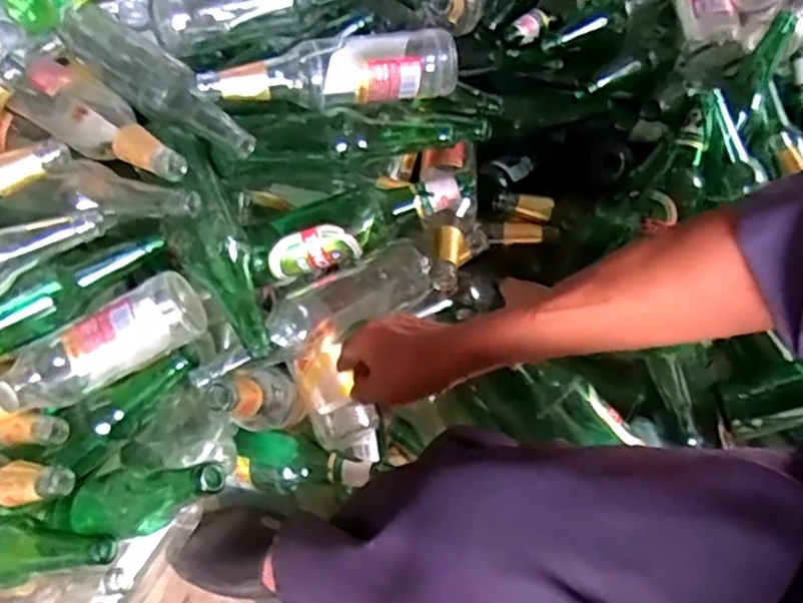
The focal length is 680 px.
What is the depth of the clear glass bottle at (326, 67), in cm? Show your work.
Edges: (195, 86), (458, 60)
Physical size ≈ 27.5 cm
Size in the image = √((458 − 195)² + (86 − 60)²) = 264 px
Depth = focal length × physical size ÷ size in the image = 680 × 27.5 ÷ 264 = 70.8 cm
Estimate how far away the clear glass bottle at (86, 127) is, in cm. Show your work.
Edges: (24, 74), (184, 174)
Physical size ≈ 19.0 cm
Size in the image = √((184 − 24)² + (174 − 74)²) = 189 px
Depth = focal length × physical size ÷ size in the image = 680 × 19.0 ÷ 189 = 68.4 cm
